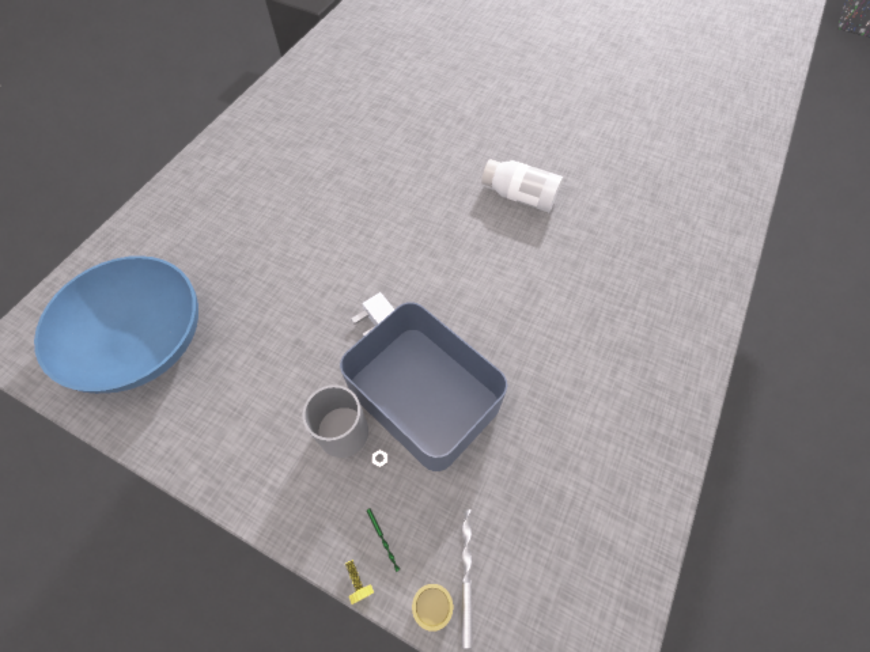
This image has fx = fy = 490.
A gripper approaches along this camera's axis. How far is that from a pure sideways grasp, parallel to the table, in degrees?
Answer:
62
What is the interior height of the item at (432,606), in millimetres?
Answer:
12
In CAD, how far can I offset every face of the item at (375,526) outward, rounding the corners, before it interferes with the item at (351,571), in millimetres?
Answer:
22
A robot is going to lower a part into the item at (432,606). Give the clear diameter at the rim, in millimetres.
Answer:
26
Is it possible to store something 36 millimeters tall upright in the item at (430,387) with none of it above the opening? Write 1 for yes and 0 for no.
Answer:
1
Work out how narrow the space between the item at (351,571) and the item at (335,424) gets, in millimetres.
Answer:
87
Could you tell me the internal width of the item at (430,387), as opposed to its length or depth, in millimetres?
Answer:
96
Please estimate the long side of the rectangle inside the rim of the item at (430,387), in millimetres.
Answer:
127
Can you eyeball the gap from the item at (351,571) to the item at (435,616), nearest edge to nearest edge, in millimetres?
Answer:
32
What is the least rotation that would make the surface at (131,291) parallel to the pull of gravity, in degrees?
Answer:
49
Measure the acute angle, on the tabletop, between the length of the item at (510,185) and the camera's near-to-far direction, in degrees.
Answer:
66
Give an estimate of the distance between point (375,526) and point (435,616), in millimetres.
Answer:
84
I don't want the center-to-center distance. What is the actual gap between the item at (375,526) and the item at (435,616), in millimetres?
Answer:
22
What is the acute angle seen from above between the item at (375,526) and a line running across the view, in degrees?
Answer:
60
